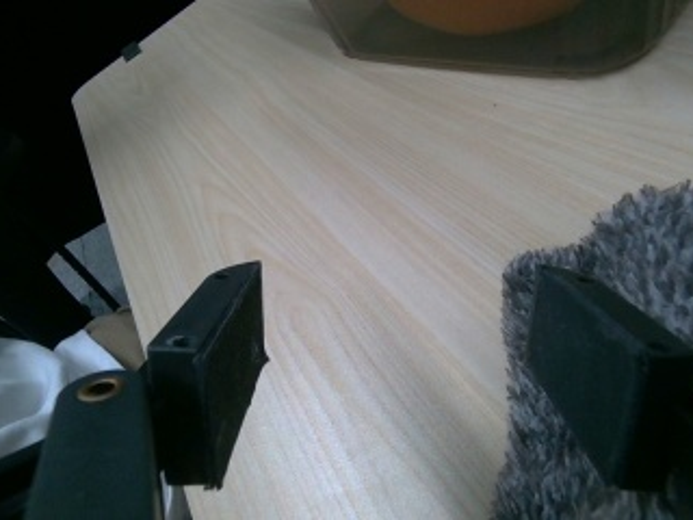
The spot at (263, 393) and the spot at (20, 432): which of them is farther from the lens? spot at (20, 432)
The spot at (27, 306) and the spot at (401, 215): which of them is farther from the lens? spot at (27, 306)
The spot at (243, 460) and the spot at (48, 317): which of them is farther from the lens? spot at (48, 317)
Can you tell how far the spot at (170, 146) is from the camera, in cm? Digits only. 34.7
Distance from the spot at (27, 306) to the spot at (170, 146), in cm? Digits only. 27.7
